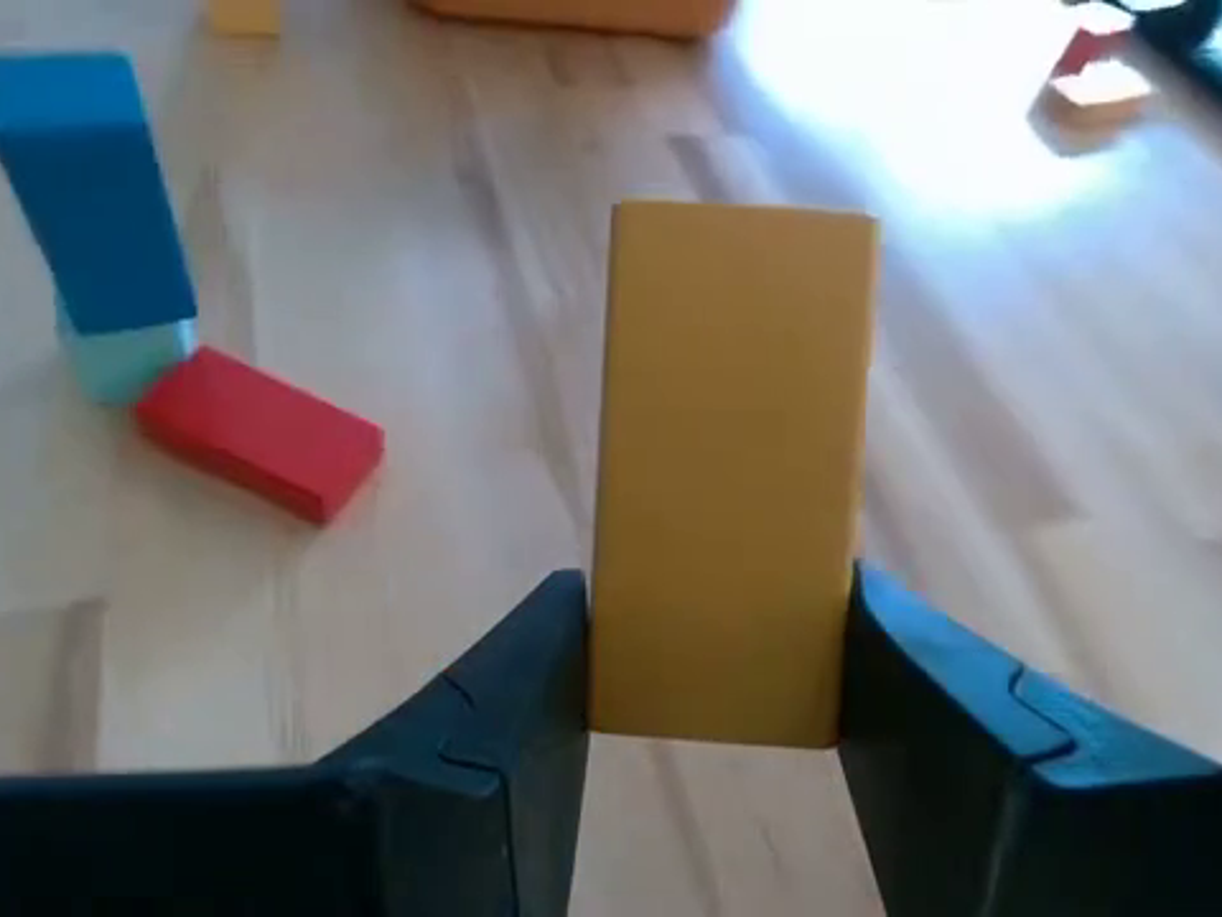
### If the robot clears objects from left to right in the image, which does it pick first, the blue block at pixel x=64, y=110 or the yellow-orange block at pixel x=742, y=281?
the blue block

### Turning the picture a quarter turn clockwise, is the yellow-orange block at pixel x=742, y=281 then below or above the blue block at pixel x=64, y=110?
below

